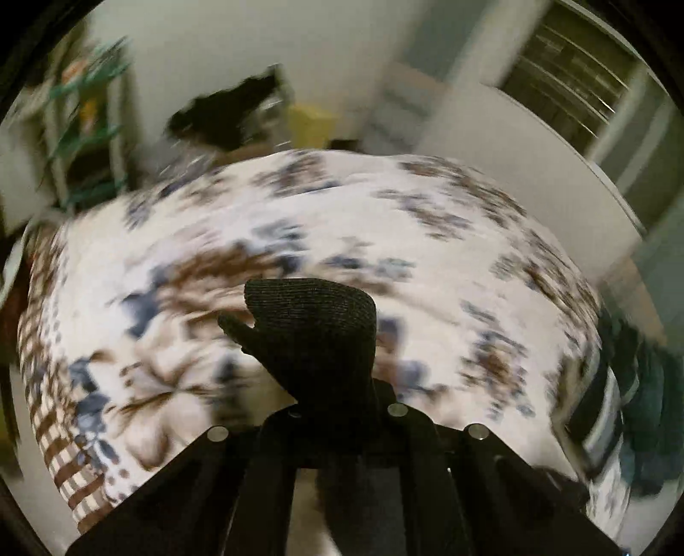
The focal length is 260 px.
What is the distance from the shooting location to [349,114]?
1458 millimetres

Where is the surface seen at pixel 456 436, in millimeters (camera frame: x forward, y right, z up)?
(66, 35, -47)

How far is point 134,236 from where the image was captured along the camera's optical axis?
271 mm

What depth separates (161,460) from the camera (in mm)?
146

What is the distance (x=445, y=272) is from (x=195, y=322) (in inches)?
15.69

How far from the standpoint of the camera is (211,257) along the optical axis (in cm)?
29.3

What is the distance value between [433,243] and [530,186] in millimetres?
1237

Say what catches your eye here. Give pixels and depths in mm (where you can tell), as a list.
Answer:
- floral bedspread (428, 257): 447 mm
- window (577, 73)

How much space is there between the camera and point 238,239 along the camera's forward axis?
1.063ft

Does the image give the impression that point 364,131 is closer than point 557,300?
No

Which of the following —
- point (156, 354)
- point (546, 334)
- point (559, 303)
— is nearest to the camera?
point (156, 354)

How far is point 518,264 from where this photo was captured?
60.2 cm

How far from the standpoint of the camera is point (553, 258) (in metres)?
0.781

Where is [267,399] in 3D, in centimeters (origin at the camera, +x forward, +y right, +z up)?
(22.3, -7.3, -10.7)

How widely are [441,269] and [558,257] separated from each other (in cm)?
83.4

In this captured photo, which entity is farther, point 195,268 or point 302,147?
point 302,147

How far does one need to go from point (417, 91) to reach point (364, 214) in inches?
54.71

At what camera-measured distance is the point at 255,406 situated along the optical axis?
0.708ft
